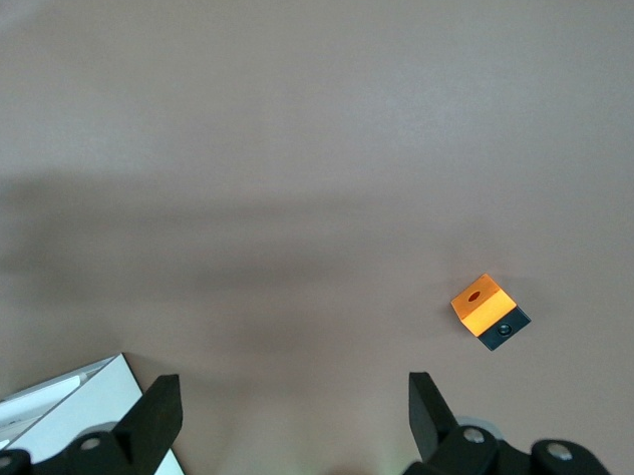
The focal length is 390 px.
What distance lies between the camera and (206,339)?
2.235 ft

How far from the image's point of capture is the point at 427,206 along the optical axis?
58.6cm

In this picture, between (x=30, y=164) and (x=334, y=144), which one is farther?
(x=30, y=164)

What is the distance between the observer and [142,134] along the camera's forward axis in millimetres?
616

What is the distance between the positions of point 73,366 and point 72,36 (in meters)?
0.573

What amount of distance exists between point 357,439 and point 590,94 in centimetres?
65.8

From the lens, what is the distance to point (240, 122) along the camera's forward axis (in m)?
0.592

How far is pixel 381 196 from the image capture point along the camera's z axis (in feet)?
1.939

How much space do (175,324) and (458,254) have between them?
49.3cm

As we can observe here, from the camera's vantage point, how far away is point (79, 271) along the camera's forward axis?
683mm

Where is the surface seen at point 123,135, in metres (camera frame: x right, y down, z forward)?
(-0.308, -0.163, 0.620)

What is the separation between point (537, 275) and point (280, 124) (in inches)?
17.86

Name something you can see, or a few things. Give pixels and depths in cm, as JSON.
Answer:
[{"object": "orange block", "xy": [484, 306], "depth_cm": 53.4}]

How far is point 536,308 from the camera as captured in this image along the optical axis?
0.599 m

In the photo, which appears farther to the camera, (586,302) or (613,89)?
(586,302)

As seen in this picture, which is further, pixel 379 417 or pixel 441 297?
pixel 379 417

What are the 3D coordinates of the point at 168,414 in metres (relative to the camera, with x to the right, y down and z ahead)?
(-0.054, 0.065, 0.141)

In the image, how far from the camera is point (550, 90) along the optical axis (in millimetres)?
531
